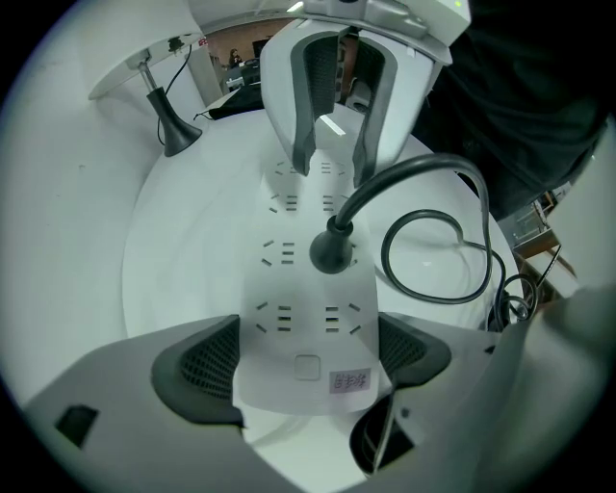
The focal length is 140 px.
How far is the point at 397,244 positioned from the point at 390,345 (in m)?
0.098

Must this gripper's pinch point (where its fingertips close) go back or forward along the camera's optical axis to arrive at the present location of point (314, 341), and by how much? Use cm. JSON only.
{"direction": "back", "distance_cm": 2.8}

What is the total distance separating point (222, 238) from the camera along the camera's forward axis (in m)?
0.134

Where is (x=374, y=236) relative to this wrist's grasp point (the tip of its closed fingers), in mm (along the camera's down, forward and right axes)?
(-63, 27, 58)

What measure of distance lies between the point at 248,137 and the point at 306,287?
270mm

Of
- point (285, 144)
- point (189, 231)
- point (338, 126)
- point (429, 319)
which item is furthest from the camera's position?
point (338, 126)

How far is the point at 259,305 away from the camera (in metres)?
0.091

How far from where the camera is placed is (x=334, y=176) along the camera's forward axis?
120 millimetres

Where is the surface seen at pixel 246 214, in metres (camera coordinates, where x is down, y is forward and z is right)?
(-0.034, 0.145, -0.066)

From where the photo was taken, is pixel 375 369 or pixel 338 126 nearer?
pixel 375 369

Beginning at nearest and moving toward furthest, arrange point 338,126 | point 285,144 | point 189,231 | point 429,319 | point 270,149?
point 285,144
point 429,319
point 189,231
point 270,149
point 338,126

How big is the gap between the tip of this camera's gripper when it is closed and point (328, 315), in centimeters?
2.3

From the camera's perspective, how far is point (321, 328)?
85 millimetres

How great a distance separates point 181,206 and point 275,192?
143 millimetres

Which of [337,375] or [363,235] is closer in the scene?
[337,375]

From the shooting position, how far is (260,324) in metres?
0.085

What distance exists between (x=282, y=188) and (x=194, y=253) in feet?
0.365

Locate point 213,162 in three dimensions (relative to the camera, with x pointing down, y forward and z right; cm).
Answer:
(-13.2, 18.4, -14.9)

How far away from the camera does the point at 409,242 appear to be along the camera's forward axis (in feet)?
0.446

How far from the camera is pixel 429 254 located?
13.1 cm

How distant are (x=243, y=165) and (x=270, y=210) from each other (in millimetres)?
123

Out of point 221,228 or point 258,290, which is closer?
point 258,290

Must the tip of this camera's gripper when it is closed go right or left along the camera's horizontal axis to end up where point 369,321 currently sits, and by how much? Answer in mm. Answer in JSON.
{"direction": "right", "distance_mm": 34}

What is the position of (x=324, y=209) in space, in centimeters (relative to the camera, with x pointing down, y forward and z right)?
(-2.9, 11.2, 1.3)

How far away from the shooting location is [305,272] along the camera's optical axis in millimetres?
98

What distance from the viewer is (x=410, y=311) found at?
0.107m
